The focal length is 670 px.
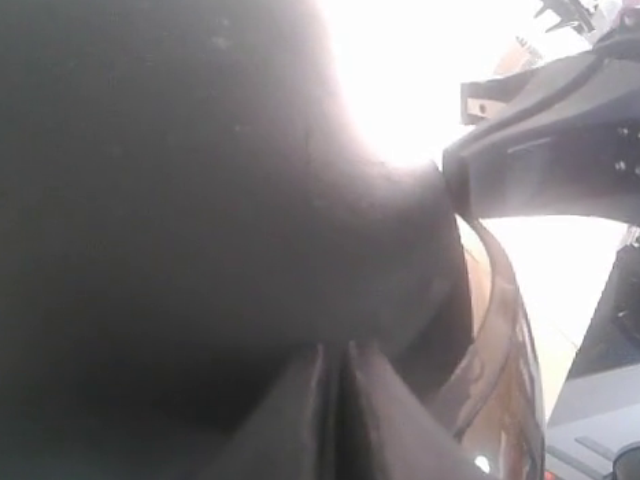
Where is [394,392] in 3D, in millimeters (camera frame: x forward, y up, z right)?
(98, -22, 11)

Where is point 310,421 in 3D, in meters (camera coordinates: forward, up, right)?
(0.089, -0.024, -0.001)

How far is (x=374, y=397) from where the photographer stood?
96mm

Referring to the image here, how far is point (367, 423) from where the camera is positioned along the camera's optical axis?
89 mm

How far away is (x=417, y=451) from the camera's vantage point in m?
0.081

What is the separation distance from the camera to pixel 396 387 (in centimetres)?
10.0

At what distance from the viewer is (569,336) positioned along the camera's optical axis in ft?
3.052

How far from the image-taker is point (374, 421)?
0.089 metres

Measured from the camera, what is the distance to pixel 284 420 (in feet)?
0.290

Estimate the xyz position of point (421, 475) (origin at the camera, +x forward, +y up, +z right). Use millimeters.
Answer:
(75, -26, 11)

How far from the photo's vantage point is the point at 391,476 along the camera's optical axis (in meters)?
0.075

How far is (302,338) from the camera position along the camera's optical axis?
0.127m
